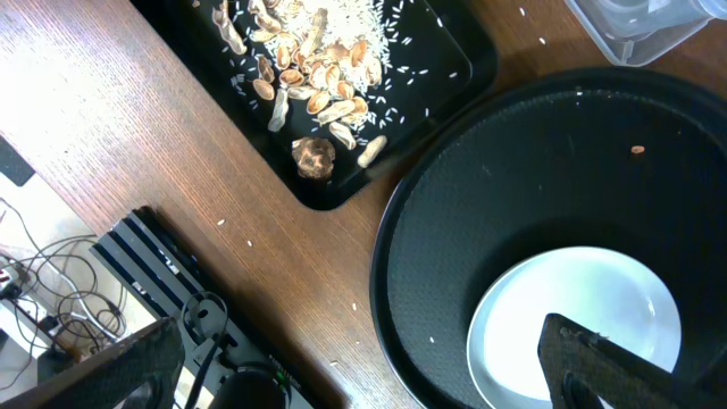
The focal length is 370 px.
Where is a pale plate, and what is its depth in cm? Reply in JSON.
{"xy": [586, 283], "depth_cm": 33.2}
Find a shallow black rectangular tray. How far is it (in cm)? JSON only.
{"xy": [450, 47], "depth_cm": 30.1}
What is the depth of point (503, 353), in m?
0.353
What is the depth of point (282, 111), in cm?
31.6
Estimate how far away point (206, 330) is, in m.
0.337
